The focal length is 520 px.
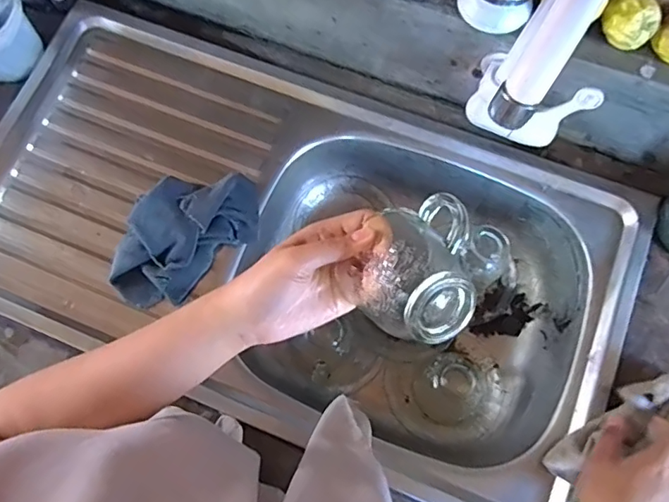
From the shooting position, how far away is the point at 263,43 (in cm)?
66.8

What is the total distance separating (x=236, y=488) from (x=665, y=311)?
19.90 inches

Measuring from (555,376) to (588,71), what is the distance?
322 millimetres

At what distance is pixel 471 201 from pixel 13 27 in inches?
23.39

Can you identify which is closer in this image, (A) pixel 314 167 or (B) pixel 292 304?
(B) pixel 292 304

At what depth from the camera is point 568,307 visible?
614mm

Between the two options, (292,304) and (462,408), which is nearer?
(292,304)

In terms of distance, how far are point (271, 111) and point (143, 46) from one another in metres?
0.195

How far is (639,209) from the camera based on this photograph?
0.610 metres

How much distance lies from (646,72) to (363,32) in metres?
0.286

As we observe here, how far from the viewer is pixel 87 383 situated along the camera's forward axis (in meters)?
0.349

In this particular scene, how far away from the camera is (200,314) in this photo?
357 millimetres

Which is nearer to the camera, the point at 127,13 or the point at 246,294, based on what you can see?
the point at 246,294

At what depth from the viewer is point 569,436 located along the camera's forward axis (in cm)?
52.6

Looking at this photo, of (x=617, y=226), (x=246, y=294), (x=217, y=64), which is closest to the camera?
(x=246, y=294)

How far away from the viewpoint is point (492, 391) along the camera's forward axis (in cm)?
64.5

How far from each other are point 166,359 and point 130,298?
230 millimetres

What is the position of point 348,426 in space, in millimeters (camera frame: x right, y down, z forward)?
(13, 180, 528)

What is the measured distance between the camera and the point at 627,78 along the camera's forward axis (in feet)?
1.757

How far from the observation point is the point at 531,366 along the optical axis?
643 mm

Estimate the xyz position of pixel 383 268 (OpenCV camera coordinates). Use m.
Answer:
(0.030, 0.012, 0.333)

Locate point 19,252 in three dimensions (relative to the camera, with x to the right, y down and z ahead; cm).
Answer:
(-36.7, 0.1, 57.2)

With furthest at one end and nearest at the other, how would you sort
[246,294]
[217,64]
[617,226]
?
[217,64]
[617,226]
[246,294]
